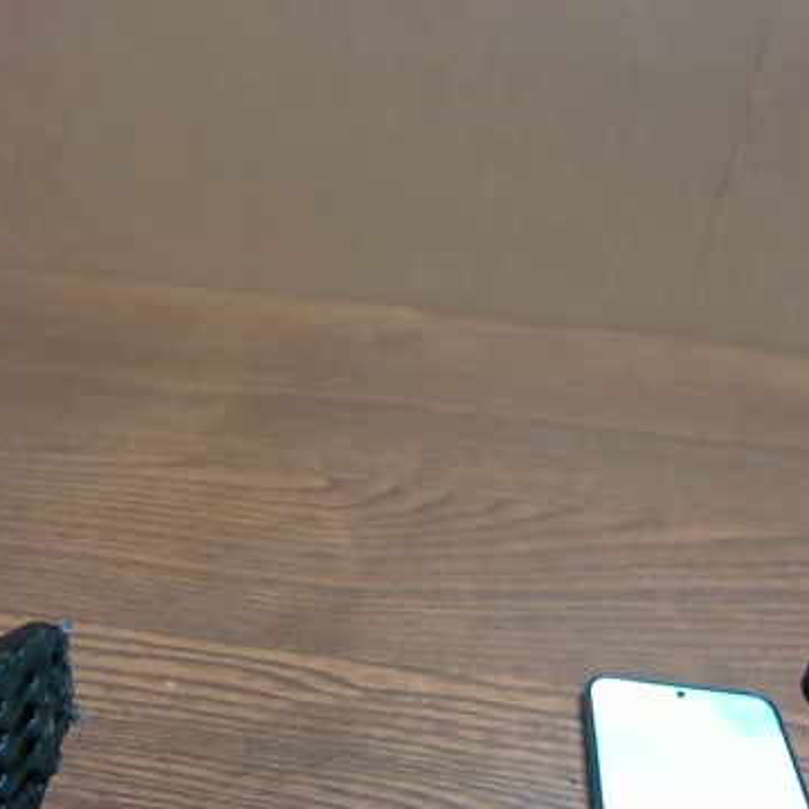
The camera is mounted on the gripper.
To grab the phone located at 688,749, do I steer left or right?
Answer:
Right for the phone located at 688,749.
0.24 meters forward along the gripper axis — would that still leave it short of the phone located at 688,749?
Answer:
no
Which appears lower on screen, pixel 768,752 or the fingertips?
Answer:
Pixel 768,752 is lower in the picture.
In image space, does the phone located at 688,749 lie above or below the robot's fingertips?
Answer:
The phone located at 688,749 appears below the robot's fingertips in the picture.
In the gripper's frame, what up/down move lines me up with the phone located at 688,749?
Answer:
You'd move 0.157 meters down.
